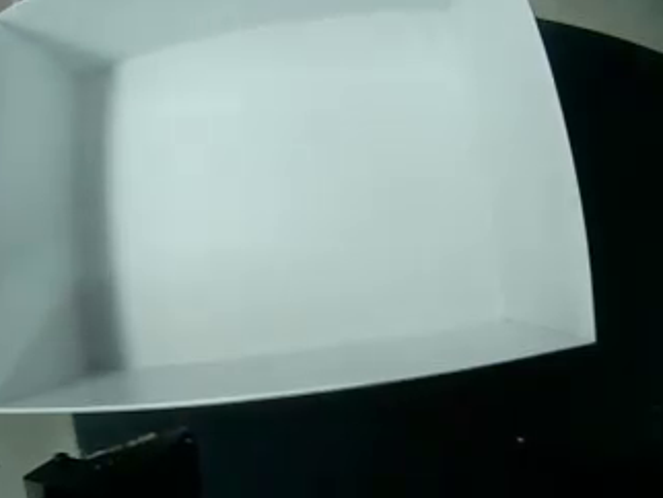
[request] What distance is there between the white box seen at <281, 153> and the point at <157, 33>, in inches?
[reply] ~6.4 in
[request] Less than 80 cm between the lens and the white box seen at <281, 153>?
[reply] yes
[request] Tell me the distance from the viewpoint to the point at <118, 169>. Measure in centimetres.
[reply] ~35.3 cm
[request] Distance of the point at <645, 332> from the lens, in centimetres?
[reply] ~33.0 cm
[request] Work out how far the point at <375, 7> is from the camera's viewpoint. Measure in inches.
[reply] ~13.6 in
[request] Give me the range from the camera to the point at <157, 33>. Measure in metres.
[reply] ~0.332 m
